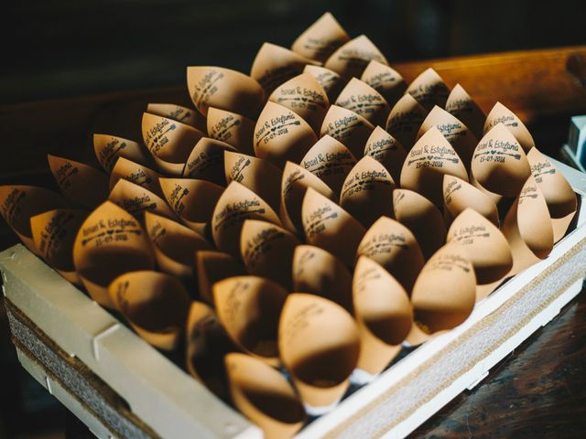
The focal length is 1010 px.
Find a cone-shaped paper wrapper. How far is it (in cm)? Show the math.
Position in the image: (379, 315)
Edge pixels: (374, 262), (383, 369)
Apparent size = sqrt((383 - 374)**2 + (369 - 262)**2) = 107 px
Physical size ~ 10.5 cm
Distance from the camera = focal length * physical size / apparent size = 1010 * 10.5 / 107 = 99.1 cm
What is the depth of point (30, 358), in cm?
120.7
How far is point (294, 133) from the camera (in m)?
1.210
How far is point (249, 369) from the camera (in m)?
0.943
